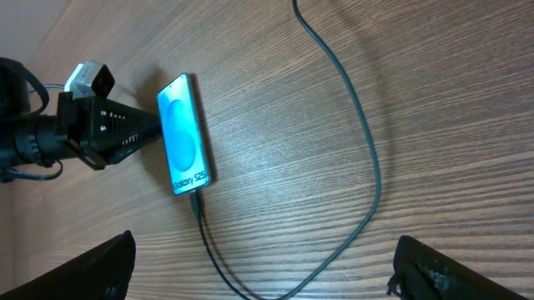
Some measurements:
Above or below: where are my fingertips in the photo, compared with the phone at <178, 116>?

In the photo, the fingertips are below the phone at <178, 116>.

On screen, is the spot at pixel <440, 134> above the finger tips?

Yes.

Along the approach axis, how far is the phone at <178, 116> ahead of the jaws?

Approximately 25.3 centimetres.

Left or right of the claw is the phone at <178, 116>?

Left, I think.

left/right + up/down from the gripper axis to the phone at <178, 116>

Go 10.9 centimetres left and 3.2 centimetres down.

